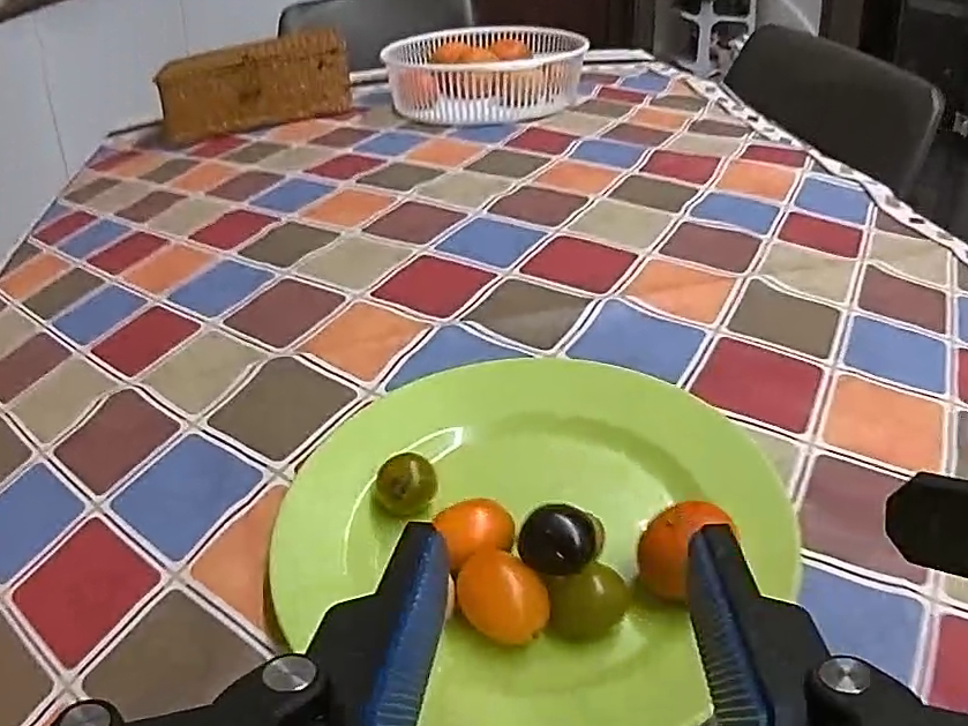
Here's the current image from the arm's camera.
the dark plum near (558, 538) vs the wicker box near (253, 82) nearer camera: dark plum
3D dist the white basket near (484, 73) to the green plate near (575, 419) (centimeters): 54
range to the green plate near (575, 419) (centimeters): 35
